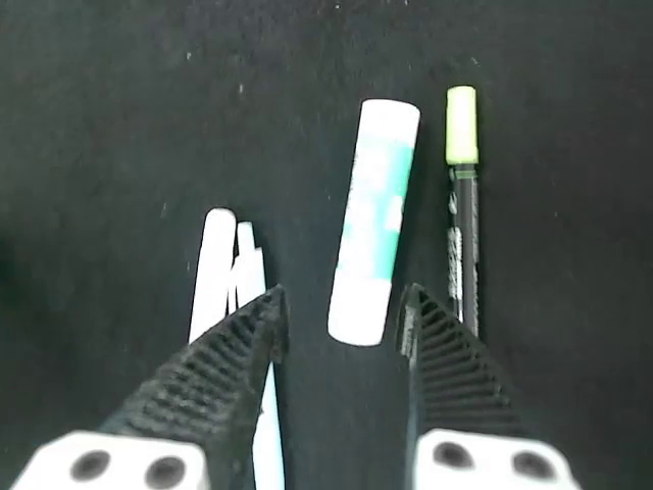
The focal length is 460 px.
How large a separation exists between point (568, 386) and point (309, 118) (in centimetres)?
14.4

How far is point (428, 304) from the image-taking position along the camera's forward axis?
124 millimetres

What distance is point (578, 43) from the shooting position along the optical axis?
169 mm

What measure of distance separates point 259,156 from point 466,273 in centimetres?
9.1

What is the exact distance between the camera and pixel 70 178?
187 mm

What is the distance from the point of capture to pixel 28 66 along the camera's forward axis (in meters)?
0.184

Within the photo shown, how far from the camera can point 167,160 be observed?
18.4cm

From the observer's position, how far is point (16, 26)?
18.3cm

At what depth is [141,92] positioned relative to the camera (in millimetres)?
182

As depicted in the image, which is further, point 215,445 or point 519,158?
point 519,158

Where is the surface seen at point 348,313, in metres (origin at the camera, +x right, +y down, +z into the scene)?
(0.010, 0.027, 0.165)

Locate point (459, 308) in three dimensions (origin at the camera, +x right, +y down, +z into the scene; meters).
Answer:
(0.052, 0.026, 0.174)

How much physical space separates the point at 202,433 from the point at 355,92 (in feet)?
0.441

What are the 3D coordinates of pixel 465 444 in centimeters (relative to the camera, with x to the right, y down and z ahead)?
(2.5, 3.5, 7.9)

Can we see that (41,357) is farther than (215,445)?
Yes

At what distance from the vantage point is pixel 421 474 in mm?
74

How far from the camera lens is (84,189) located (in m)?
0.187

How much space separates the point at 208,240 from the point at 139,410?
99mm

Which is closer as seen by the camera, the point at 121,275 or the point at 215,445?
the point at 215,445

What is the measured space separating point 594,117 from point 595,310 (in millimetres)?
72

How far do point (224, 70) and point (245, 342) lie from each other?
11.5 centimetres
